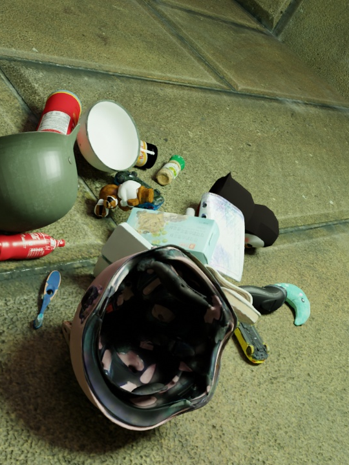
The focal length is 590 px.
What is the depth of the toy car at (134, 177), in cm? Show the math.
Edges: (115, 173), (159, 208)
True span across the line of sight ≈ 11.8 cm
Apparent span = √((159 − 115)² + (208 − 173)²) = 56 px
Depth = focal length × true span / apparent span = 590 × 11.8 / 56 = 124.3 cm
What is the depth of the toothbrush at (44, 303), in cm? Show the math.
Edges: (56, 270), (34, 328)
True span across the line of sight ≈ 9.8 cm
Apparent span = √((56 − 34)² + (328 − 270)²) = 62 px
Depth = focal length × true span / apparent span = 590 × 9.8 / 62 = 93.3 cm
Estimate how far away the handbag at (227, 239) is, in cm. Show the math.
Edges: (216, 194), (234, 280)
True span across the line of sight ≈ 17.4 cm
Apparent span = √((234 − 216)² + (280 − 194)²) = 88 px
Depth = focal length × true span / apparent span = 590 × 17.4 / 88 = 116.7 cm
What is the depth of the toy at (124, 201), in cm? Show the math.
Edges: (93, 210), (154, 191)
True span across the line of sight ≈ 12.5 cm
Apparent span = √((154 − 93)² + (210 − 191)²) = 64 px
Depth = focal length × true span / apparent span = 590 × 12.5 / 64 = 115.2 cm
